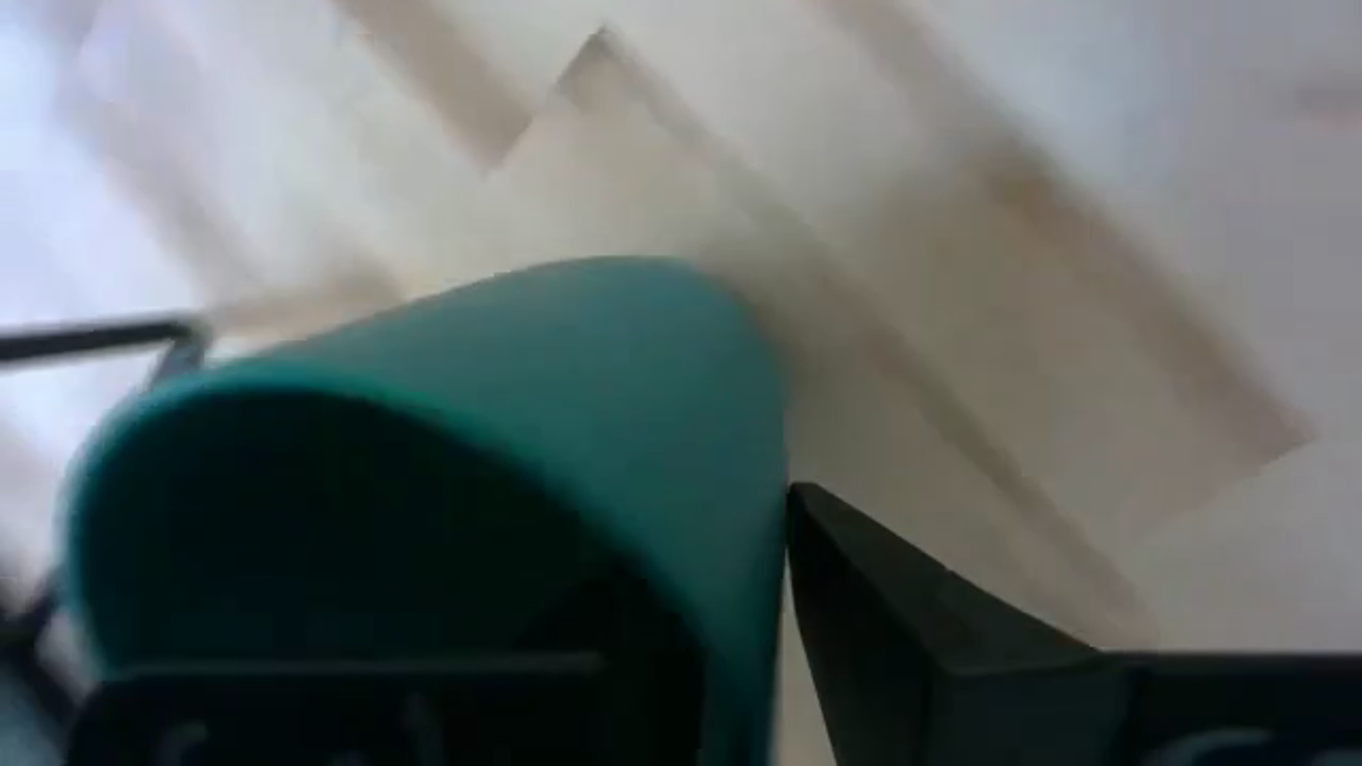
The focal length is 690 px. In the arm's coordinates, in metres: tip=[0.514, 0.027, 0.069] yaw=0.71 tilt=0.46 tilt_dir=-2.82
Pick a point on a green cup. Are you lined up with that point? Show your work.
Green cup: at (356, 496)
Going straight down, the gripper lands at: (830, 435)
Error right in the image ≈ -0.058 m
Error up in the image ≈ 0.002 m
Image right, in the arm's axes = (cos(yaw), sin(yaw)) = (cos(0.71), sin(0.71)) = (0.758, 0.652)
Image up, in the arm's axes = (-sin(yaw), cos(yaw)) = (-0.652, 0.758)
Move = error right × image right + error up × image up = -0.058 × (0.758, 0.652) + 0.002 × (-0.652, 0.758) = (-0.045, -0.036) m
Goal = tip + move = (0.514, 0.027) + (-0.045, -0.036) = (0.469, -0.009) m
Distance to move = √((-0.045)² + (-0.036)²) = 0.058 m
Lined up (within 0.02 m)? 0.058 ≥ 0.02, so no
